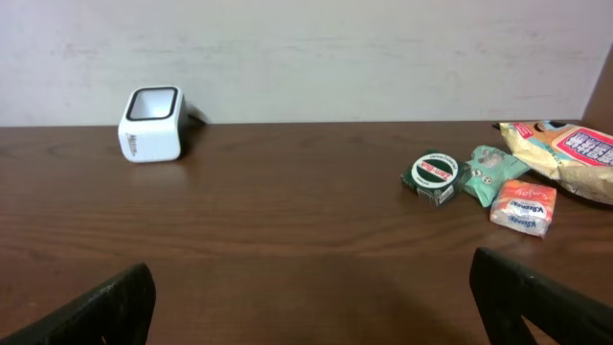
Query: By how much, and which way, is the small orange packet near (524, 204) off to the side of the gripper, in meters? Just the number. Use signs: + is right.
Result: 0.243
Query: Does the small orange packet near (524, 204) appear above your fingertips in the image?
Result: yes
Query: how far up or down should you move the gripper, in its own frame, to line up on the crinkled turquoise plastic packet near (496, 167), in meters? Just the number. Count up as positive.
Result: -0.094
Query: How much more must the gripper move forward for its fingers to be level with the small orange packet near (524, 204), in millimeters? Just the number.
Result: 225
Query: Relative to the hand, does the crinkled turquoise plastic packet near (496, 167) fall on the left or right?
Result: right
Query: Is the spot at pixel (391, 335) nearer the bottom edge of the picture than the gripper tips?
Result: yes
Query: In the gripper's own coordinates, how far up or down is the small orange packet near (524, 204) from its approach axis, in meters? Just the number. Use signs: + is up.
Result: -0.104
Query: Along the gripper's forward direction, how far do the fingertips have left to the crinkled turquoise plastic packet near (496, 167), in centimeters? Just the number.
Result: 30.4
